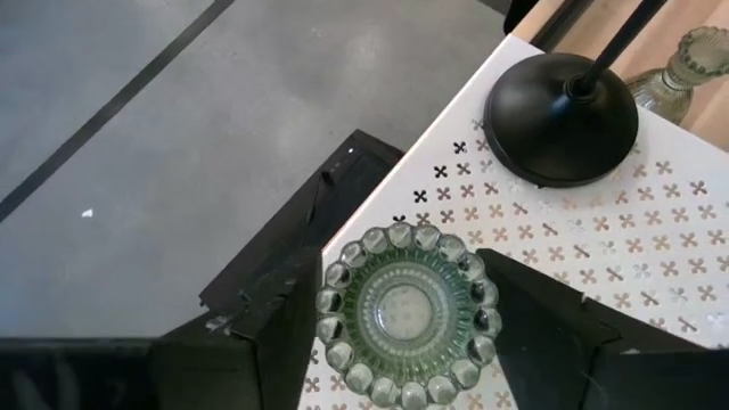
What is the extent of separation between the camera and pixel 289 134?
4.316ft

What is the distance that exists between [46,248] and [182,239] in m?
0.504

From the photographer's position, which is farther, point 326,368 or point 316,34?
point 316,34

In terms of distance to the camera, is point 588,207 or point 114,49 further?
point 114,49

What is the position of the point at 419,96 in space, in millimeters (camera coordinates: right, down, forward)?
(188, -403, 1307)

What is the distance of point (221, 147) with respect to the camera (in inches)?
52.19

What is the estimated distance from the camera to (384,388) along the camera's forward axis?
8.0cm

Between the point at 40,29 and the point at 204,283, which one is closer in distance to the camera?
the point at 204,283

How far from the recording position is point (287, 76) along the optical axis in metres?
1.381

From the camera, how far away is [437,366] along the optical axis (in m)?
0.083

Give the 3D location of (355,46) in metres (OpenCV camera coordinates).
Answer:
(-0.041, -0.619, 1.391)

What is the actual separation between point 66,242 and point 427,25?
4.979 ft

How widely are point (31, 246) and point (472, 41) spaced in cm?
174.0

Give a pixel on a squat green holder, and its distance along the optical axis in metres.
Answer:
(409, 313), 0.088 metres

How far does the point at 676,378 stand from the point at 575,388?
0.070 feet

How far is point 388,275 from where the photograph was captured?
0.090m

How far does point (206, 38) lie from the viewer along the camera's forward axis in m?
1.467

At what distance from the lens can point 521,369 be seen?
8.1 centimetres
